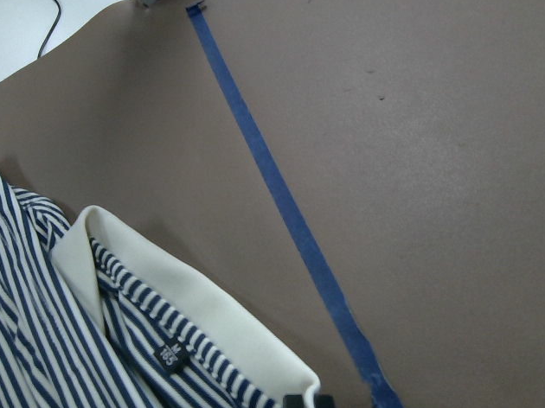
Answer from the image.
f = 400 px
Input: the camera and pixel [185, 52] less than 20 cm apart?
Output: No
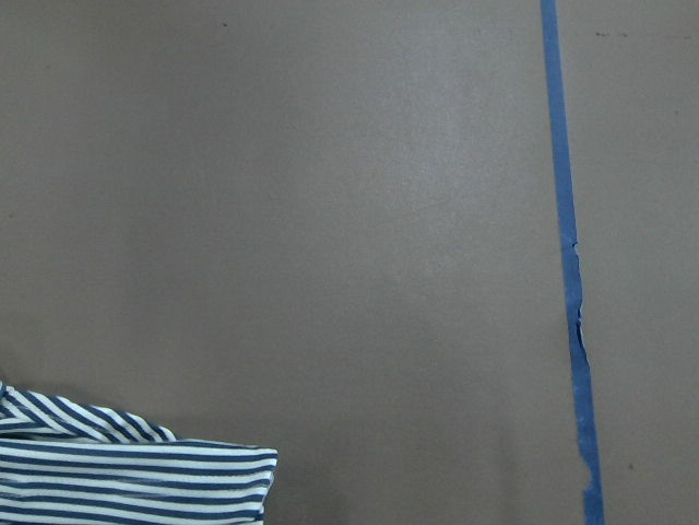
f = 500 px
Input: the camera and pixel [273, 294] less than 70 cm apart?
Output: Yes
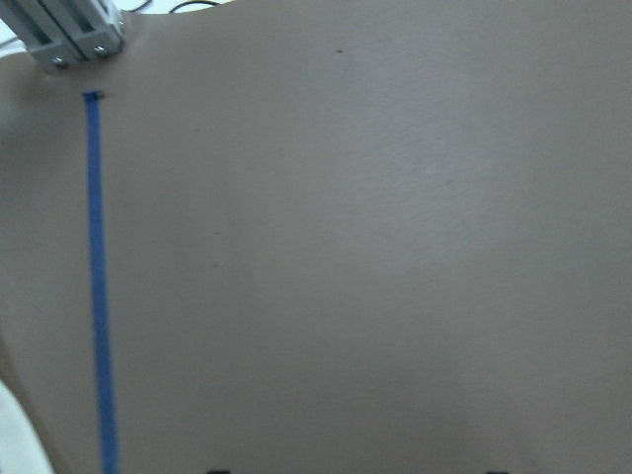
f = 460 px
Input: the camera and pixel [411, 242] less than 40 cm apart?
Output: Yes
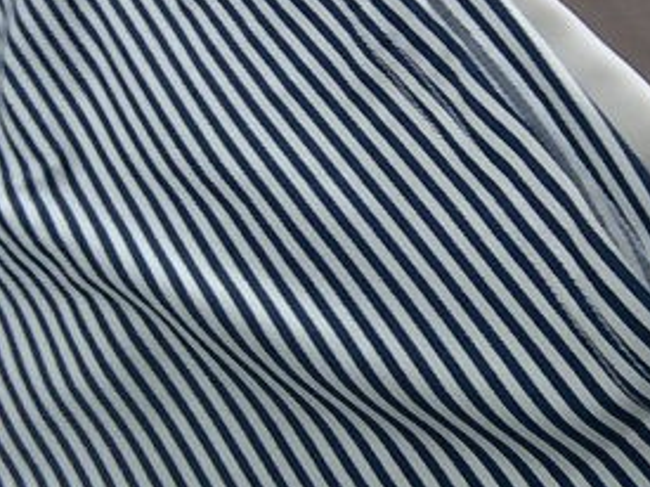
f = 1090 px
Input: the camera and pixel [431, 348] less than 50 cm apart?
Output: Yes
